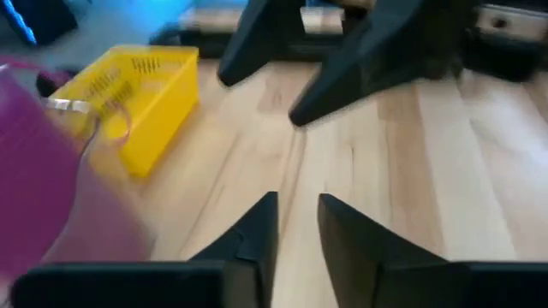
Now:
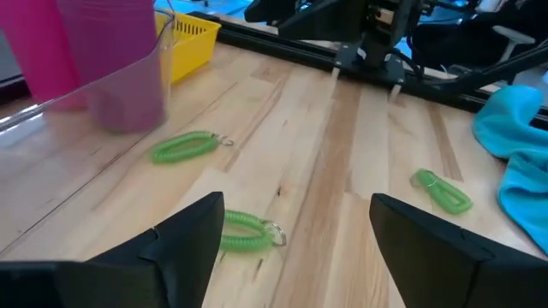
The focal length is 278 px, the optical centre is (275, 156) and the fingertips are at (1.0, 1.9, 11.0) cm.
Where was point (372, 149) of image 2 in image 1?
[470, 208]
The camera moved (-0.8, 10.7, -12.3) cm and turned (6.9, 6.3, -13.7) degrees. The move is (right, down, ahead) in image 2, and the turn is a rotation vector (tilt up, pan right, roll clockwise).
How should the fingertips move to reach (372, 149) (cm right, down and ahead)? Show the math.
Same point in image 1: (470, 208)
Lens distortion: small
With the camera's turn undone = (470, 208) rotated by (-6.9, -6.3, 13.7) degrees = (413, 279)
Disparity in y = 279 - 149 = 130 px
Pixels from centre = 279 - 156 = 123 px
Depth = (focal length · move down - pixels from centre · move ahead) / disparity = (278 · 10.7 - 123 · (-12.3)) / 130 = (2974.6 - (-1512.9)) / 130 = 4487.5 / 130 = 34.5 cm
Right of the camera = (x - centre x) · depth / focal length = (372 - 275) · 34.5 / 278 = 12.0 cm
Down from the camera = (y - centre y) · depth / focal length = (149 - 156) · 34.5 / 278 = -0.9 cm
From the fingertips = (right, down, depth) - fingertips = (12.0, -0.9, 34.5) - (1.0, 1.9, 11.0) = (11.0, -2.8, 23.5) cm
Between the fingers? no
